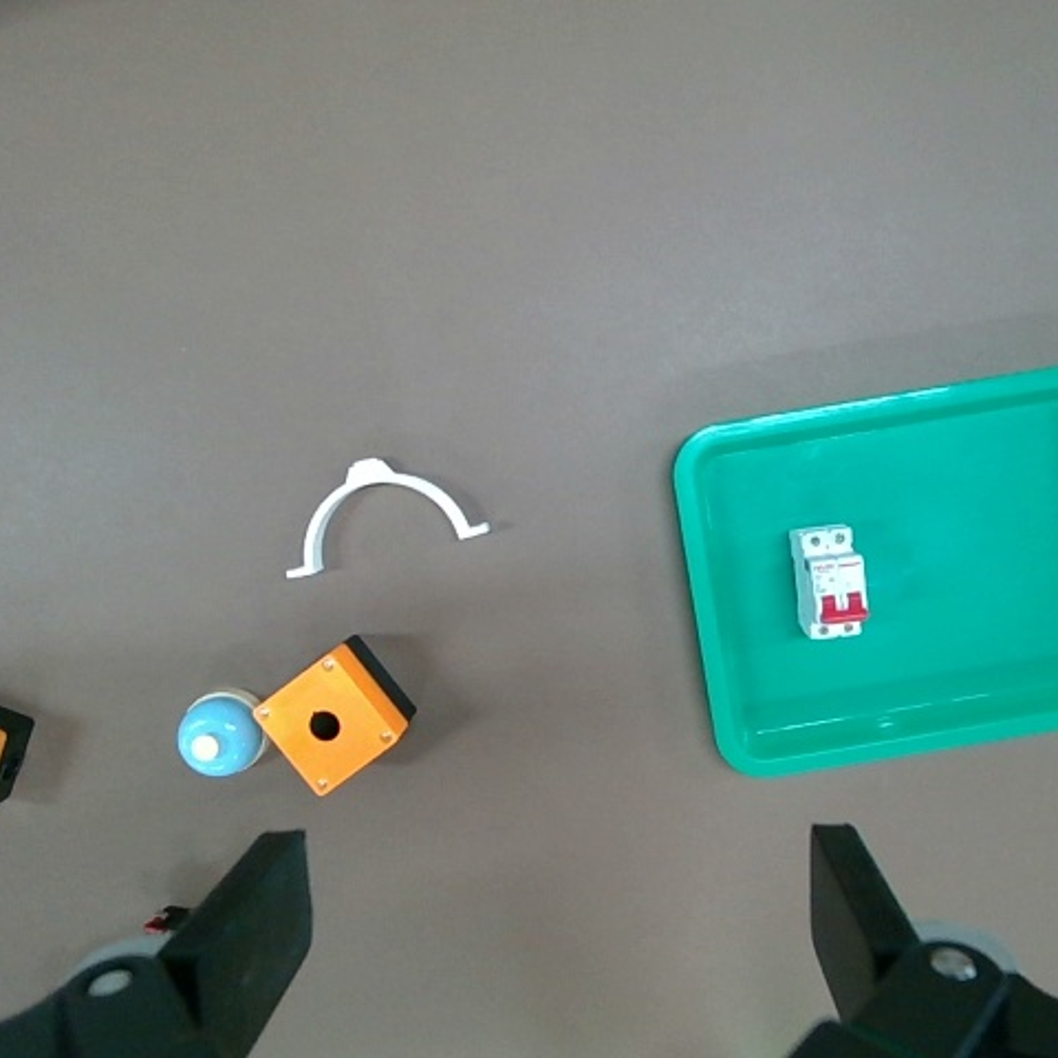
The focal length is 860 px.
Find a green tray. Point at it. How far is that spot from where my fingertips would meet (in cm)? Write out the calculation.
Where the fingertips would meet: at (559, 843), depth ≈ 16.4 cm
Green tray: at (990, 497), depth ≈ 63.2 cm
Ahead = object depth - fingertip depth = 63.2 - 16.4 = 46.8 cm
Right of the fingertips ≈ 28.9 cm
Down from the fingertips ≈ -8.6 cm
Total distance = √(ahead² + right² + down²) = √(46.8² + 28.9² + (-8.6)²) = 55.7 cm
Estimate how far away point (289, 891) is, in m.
0.141
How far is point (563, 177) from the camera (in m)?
0.605
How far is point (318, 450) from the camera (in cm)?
62.9
